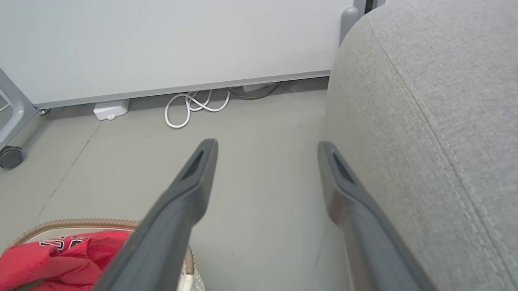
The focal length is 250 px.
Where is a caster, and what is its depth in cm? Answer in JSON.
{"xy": [9, 159], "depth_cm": 65.4}
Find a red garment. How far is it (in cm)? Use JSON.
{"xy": [66, 260], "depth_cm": 24.9}
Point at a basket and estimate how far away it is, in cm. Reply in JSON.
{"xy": [193, 285], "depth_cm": 29.0}
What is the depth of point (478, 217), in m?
0.13
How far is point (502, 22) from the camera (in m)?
0.22
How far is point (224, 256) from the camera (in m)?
0.45
